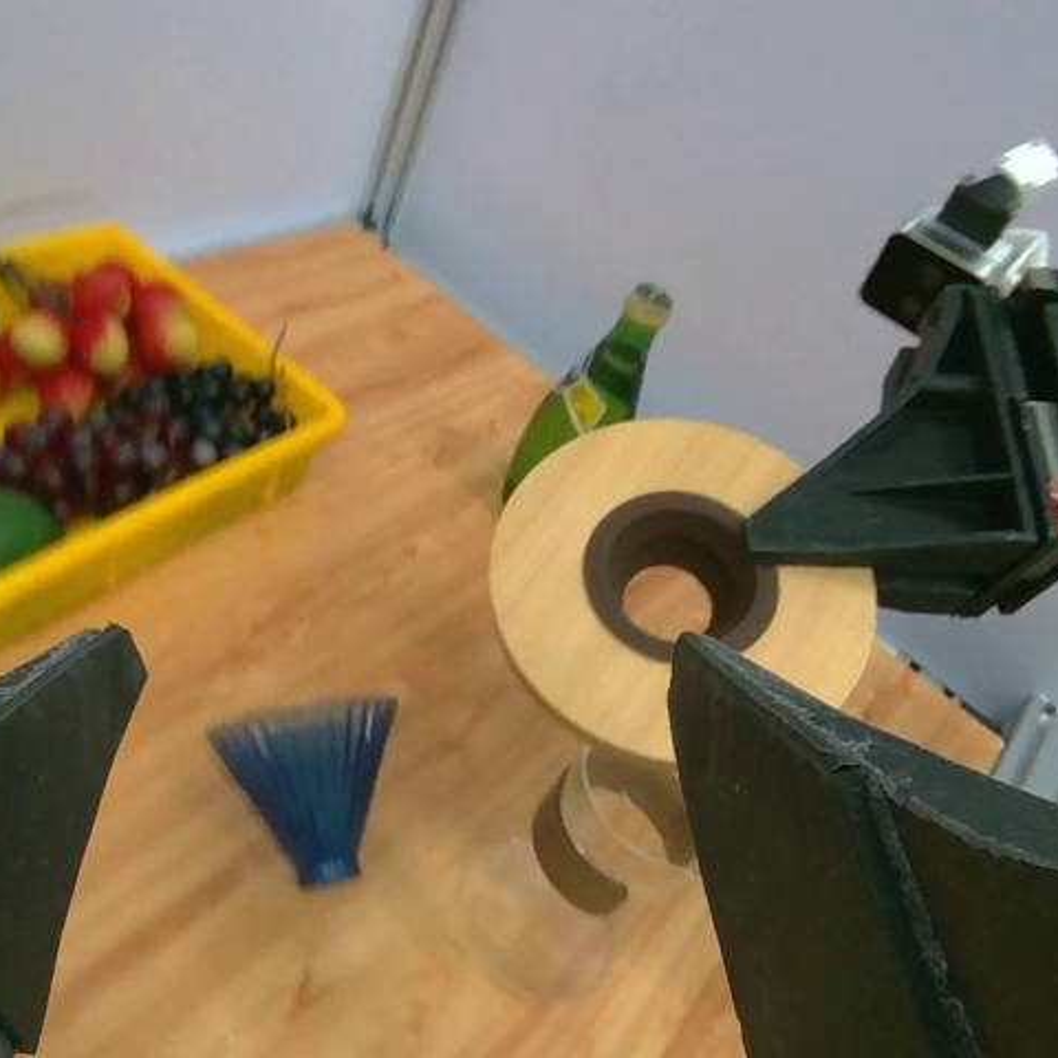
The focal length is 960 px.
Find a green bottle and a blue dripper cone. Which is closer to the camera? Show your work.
Green bottle: at (587, 402), depth ≈ 61.2 cm
Blue dripper cone: at (303, 754), depth ≈ 44.6 cm
Comparison: 44.6 < 61.2
Closer: blue dripper cone
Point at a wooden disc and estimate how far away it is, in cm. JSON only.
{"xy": [633, 501], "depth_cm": 31.2}
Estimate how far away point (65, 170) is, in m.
0.676
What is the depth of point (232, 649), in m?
0.542
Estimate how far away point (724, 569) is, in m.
0.313
